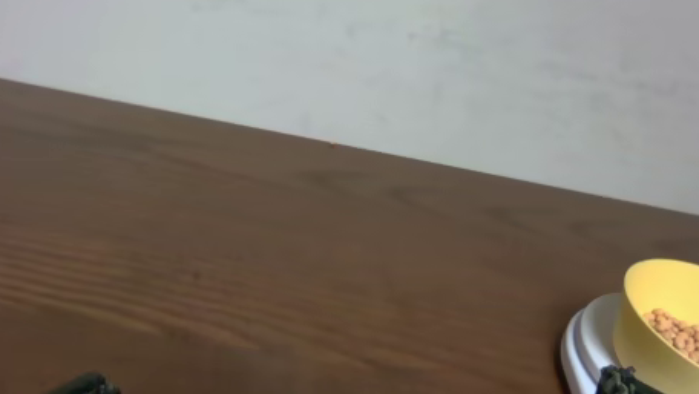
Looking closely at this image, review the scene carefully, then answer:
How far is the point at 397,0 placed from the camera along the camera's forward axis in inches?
21.44

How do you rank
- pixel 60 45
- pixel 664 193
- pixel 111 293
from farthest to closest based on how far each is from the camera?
pixel 664 193 → pixel 60 45 → pixel 111 293

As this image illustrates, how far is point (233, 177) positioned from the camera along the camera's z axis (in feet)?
1.63

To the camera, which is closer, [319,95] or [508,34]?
[508,34]

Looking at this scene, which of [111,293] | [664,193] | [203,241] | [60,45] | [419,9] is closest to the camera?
[111,293]

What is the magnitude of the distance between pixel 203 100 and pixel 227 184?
177 millimetres

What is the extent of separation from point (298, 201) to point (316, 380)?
21.2cm

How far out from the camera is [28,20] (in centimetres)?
58.0

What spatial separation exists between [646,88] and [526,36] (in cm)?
15.6

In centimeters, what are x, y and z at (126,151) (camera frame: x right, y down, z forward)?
(-22.1, -4.5, 50.3)

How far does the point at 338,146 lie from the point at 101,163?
0.844ft

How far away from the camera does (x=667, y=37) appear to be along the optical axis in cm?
54.3

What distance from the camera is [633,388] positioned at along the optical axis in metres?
0.08

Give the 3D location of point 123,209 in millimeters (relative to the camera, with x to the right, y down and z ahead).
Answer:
(-188, 11, 417)

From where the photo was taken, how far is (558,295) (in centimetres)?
41.3

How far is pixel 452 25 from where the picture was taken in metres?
0.55

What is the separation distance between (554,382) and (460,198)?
0.807ft

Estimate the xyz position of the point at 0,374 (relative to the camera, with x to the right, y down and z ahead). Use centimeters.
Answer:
(-18.7, 9.6, 26.4)

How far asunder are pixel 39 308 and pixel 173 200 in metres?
0.15

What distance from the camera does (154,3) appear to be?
56.3 centimetres

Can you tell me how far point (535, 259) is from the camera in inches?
17.94

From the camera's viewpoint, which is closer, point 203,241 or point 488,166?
point 203,241

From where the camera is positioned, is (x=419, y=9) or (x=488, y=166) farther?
(x=488, y=166)
